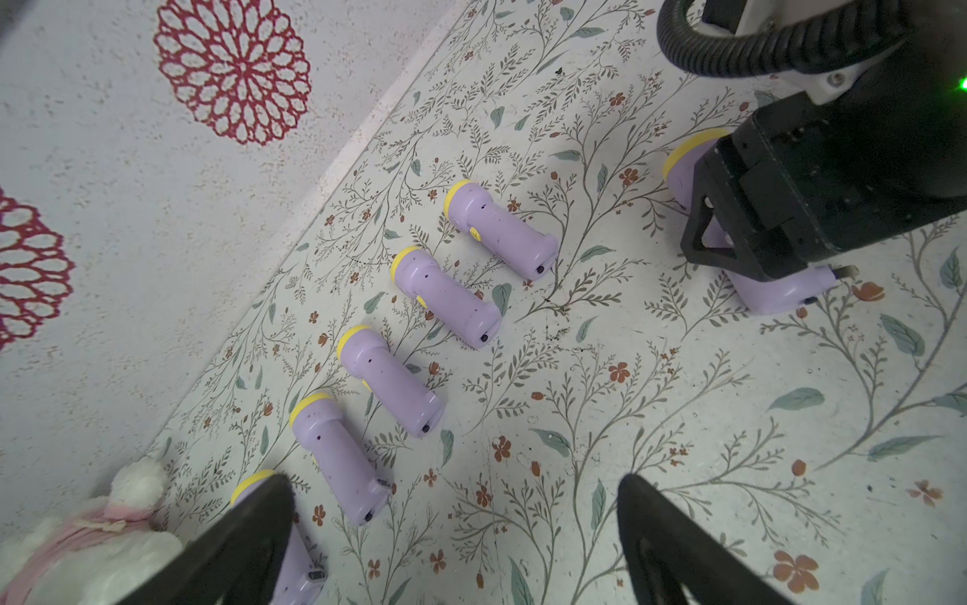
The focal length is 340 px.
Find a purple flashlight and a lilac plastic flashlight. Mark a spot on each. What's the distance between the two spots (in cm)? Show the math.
Purple flashlight: at (411, 402), depth ≈ 28.9 cm
Lilac plastic flashlight: at (360, 490), depth ≈ 28.4 cm
Offset in the image plane ≈ 7.9 cm
Depth offset = 28.9 - 28.4 = 0.5 cm
Distance = sqrt(offset in the image plane^2 + depth offset^2) = sqrt(7.9^2 + 0.5^2) = 7.9 cm
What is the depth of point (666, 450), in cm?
21.8
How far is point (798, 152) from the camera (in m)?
0.140
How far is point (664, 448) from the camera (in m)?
0.219
